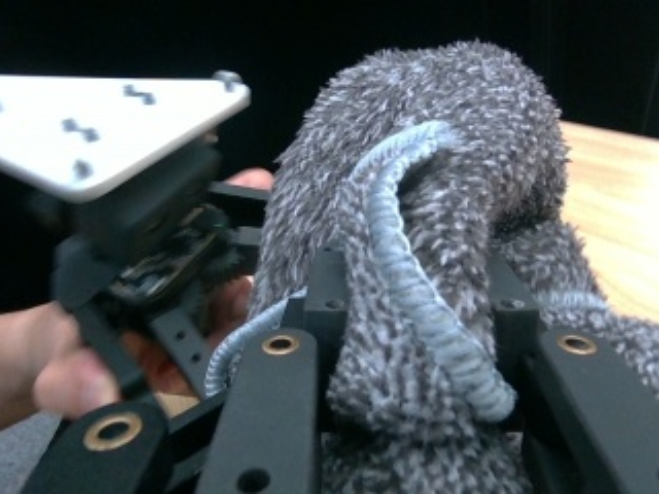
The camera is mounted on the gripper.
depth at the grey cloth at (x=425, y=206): 7.7 centimetres
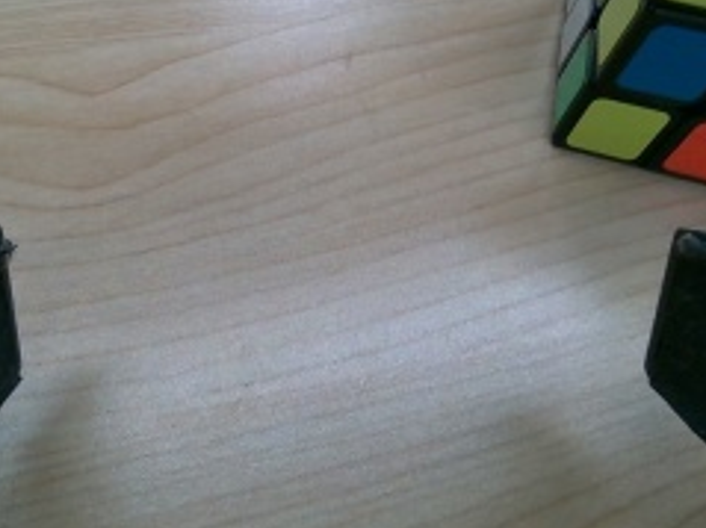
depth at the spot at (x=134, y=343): 10.8 centimetres
